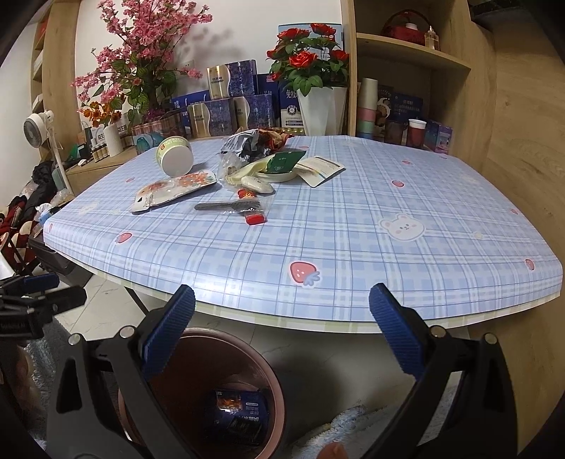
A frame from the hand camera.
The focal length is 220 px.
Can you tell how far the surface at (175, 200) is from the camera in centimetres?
33.7 cm.
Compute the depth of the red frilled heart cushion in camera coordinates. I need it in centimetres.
No red frilled heart cushion in view.
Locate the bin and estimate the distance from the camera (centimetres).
(272, 381), 24.0 cm
